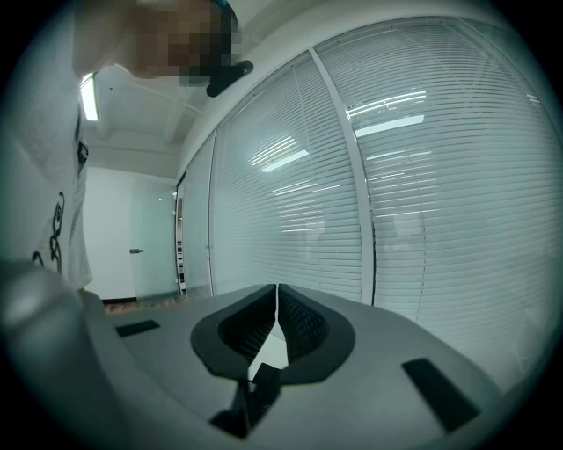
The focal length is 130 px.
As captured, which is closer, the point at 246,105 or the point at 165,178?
the point at 246,105

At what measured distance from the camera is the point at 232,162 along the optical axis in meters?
0.882

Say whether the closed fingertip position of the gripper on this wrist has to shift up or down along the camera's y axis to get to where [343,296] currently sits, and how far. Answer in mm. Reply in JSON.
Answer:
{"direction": "down", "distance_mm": 209}

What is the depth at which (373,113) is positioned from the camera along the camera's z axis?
0.342 metres

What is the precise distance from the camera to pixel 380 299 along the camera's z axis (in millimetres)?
329

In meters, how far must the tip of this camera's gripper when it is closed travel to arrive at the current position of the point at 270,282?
0.570

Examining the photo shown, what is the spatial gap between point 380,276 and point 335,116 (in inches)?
24.06

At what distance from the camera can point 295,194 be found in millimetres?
551

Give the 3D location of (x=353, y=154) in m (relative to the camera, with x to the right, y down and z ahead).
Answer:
(0.223, -0.215, 0.363)

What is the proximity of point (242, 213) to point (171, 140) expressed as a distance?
130.58 inches

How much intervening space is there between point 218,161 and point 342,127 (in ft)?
3.351

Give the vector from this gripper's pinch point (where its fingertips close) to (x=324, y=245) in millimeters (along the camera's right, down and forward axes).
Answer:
(159, 32, 360)

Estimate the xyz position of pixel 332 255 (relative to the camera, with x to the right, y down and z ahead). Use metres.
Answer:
(0.178, 0.116, 0.444)

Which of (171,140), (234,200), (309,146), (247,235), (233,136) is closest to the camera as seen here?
(309,146)

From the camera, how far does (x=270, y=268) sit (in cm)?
62.2

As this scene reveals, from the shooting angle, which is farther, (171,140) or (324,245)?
(171,140)

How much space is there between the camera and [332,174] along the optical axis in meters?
0.452

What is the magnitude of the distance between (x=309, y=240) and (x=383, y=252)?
26.0 centimetres

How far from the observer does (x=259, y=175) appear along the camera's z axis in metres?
0.694

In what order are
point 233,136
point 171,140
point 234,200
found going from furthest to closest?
point 171,140 > point 233,136 > point 234,200

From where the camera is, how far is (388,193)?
33.6 centimetres

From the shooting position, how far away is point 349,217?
0.413 metres

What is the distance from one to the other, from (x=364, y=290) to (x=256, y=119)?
42.46 inches

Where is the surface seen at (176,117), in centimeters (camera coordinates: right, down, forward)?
(-197.3, -196.2, 168.1)

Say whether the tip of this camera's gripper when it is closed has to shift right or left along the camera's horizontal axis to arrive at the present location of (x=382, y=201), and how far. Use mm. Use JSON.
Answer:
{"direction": "right", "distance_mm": 312}

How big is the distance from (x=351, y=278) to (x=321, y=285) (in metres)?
0.117
